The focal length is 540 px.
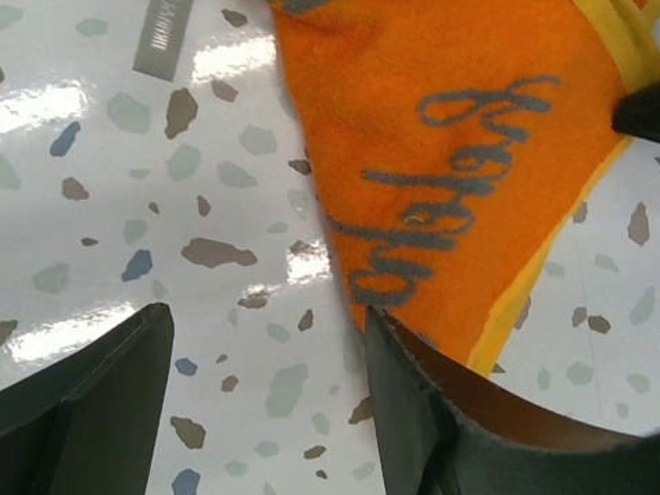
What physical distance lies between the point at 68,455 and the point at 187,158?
0.507 ft

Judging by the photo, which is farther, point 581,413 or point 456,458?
point 581,413

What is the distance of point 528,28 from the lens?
21.2cm

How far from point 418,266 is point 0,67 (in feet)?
0.583

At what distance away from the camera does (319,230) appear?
23.5cm

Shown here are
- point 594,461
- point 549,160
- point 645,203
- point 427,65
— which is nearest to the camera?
point 594,461

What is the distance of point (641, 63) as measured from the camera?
235 millimetres

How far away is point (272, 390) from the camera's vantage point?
0.245m

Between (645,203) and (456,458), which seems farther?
(645,203)

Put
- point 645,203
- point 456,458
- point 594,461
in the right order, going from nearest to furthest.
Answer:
point 594,461 → point 456,458 → point 645,203

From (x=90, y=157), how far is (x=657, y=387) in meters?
0.300

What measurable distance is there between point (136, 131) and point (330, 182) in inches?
3.17

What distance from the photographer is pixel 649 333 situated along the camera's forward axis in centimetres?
28.6

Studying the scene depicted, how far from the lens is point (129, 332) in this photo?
118mm

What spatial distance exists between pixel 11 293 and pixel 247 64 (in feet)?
0.438

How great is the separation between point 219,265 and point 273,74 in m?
0.083

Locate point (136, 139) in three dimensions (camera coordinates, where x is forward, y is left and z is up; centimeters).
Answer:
(21.1, 7.8, 4.3)

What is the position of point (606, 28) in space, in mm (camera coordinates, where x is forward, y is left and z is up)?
(223, -113, 90)

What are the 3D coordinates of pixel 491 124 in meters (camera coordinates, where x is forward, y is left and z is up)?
(0.211, -0.062, 0.048)

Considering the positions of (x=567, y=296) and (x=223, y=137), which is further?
(x=567, y=296)

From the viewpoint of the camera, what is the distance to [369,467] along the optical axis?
0.868 feet

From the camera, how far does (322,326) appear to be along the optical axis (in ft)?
0.803

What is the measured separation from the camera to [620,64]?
23.2 cm
